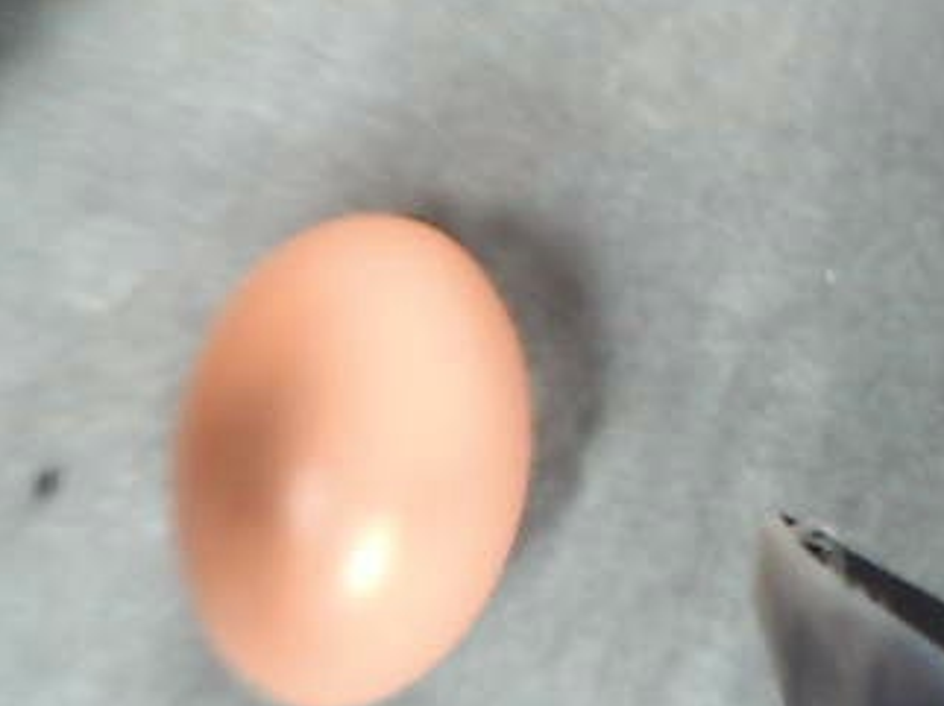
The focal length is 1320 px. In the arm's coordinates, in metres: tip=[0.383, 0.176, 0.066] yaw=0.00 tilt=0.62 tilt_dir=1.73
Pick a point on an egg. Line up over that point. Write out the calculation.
Egg: pixel (356, 432)
Where the gripper would land: (352, 549)
Offset right in the picture ≈ 0.000 m
Offset up in the picture ≈ 0.013 m
Picture right, in the arm's axes = (cos(yaw), sin(yaw)) = (cos(0.00), sin(0.00)) = (1.000, 0.000)
Picture up, in the arm's axes = (-sin(yaw), cos(yaw)) = (0.000, 1.000)
Move = offset right × picture right + offset up × picture up = 0.000 × (1.000, 0.000) + 0.013 × (0.000, 1.000) = (0.000, 0.013) m
Target = tip + move = (0.383, 0.176) + (0.000, 0.013) = (0.383, 0.189) m
Length of the move = √(0.000² + 0.013²) = 0.013 m
Lined up before the move (within 0.02 m)? 0.013 < 0.02, so yes
